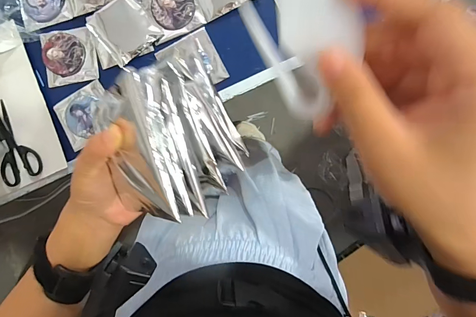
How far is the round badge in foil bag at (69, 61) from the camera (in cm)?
52.9
